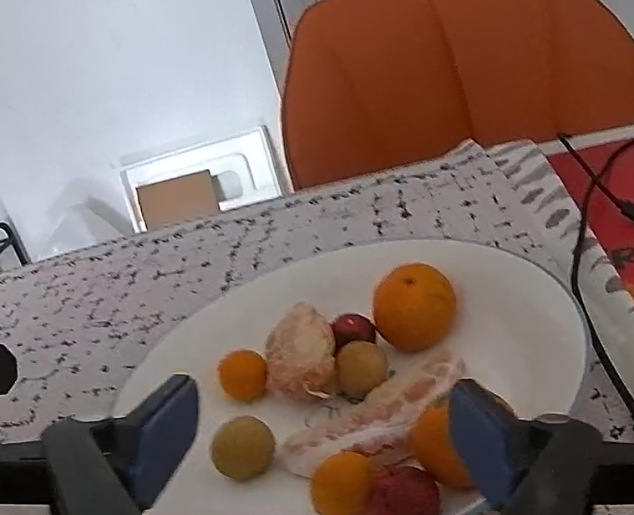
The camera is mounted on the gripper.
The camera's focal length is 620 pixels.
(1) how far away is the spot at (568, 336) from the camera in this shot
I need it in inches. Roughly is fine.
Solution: 9 inches.
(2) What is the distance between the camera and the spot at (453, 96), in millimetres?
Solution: 782 millimetres.
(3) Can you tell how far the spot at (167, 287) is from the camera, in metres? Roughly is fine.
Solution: 0.46 metres.
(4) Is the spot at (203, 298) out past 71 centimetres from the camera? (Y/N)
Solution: N.
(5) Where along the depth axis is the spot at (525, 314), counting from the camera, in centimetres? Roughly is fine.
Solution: 27 centimetres.
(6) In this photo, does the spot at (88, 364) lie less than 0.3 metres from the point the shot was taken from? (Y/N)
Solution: N.
